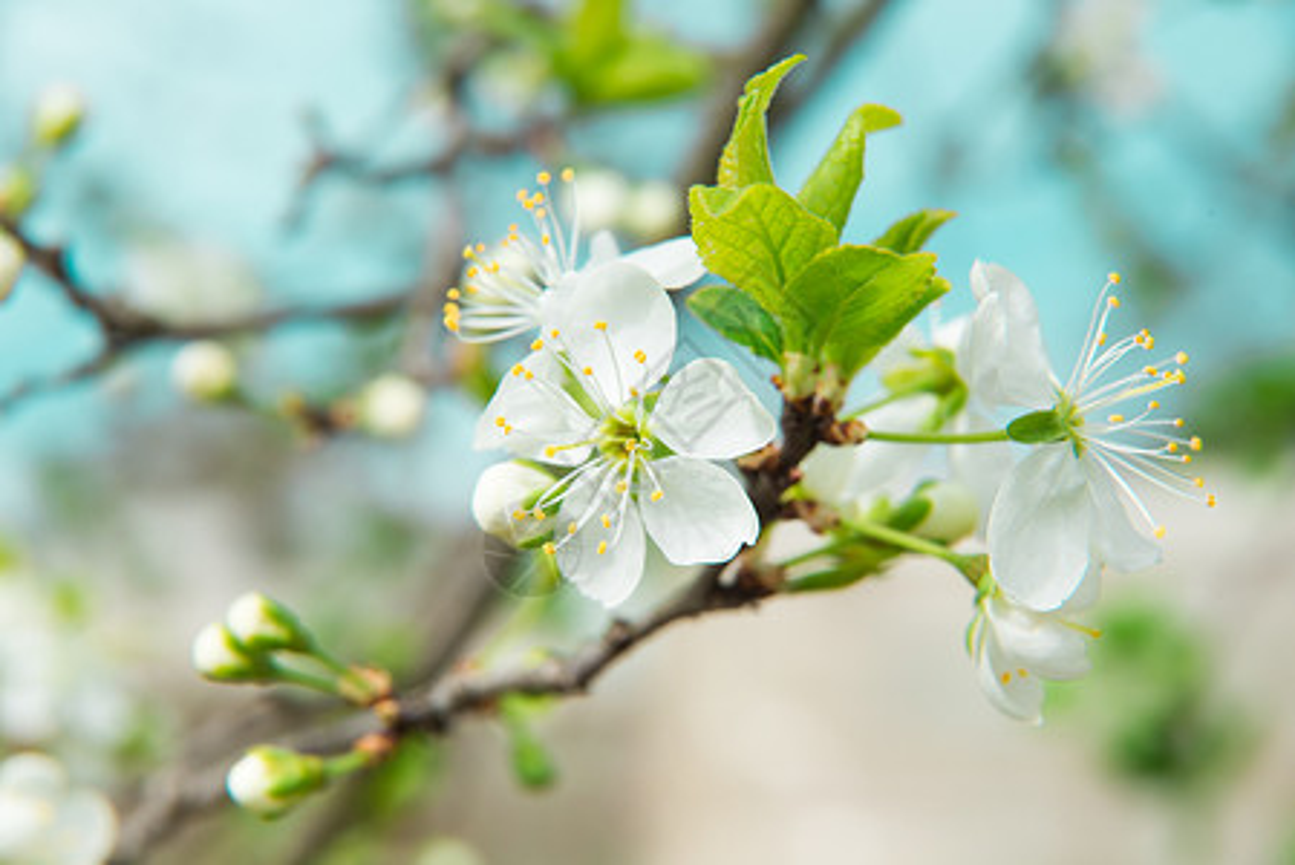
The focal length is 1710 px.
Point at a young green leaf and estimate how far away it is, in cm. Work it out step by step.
Pixel: (858, 304)
Edges: (788, 341), (933, 263)
Size in the image = √((933 − 788)² + (341 − 263)²) = 165 px
Real size ≈ 1.3 cm
Distance from the camera = focal length × real size / size in the image = 1710 × 1.3 / 165 = 13.5 cm
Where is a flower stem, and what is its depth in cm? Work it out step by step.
Pixel: (938, 436)
Edges: (869, 436), (1008, 436)
Size in the image = 1008 − 869 = 139 px
Real size ≈ 1.2 cm
Distance from the camera = focal length × real size / size in the image = 1710 × 1.2 / 139 = 14.8 cm
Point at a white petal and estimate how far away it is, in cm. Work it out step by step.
Pixel: (1042, 529)
Edges: (1033, 606), (1051, 445)
Size in the image = √((1051 − 1033)² + (606 − 445)²) = 162 px
Real size ≈ 1.3 cm
Distance from the camera = focal length × real size / size in the image = 1710 × 1.3 / 162 = 13.7 cm
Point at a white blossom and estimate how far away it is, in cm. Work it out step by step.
Pixel: (627, 436)
Edges: (581, 275), (670, 560)
Size in the image = √((670 − 581)² + (560 − 275)²) = 299 px
Real size ≈ 2.5 cm
Distance from the camera = focal length × real size / size in the image = 1710 × 2.5 / 299 = 14.3 cm
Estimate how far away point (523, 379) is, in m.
0.14
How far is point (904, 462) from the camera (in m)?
0.16
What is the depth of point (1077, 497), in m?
0.14
